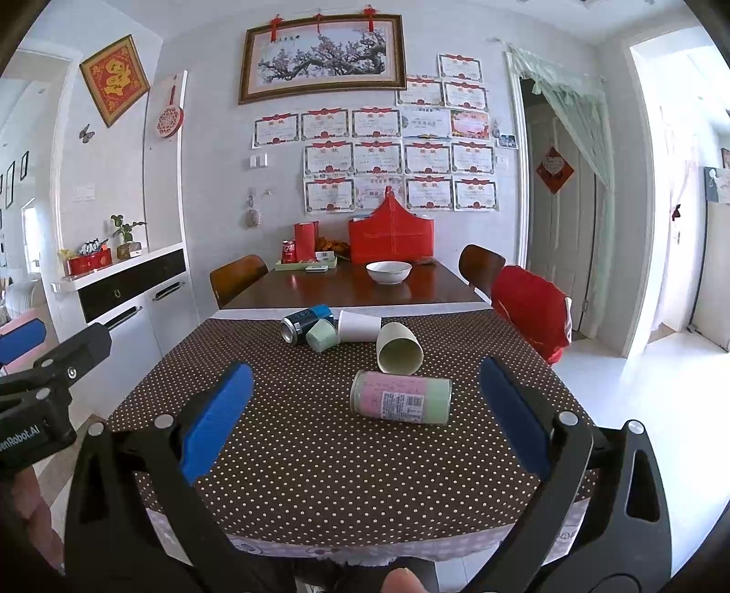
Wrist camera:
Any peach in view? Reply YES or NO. NO
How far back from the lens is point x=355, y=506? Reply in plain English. From the lens, point x=355, y=506 is about 238 mm away.
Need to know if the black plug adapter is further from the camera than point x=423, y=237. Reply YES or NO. No black plug adapter in view, so I can't say.
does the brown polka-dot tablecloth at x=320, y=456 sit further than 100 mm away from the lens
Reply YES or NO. YES
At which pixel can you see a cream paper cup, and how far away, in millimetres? x=398, y=349, 534 mm
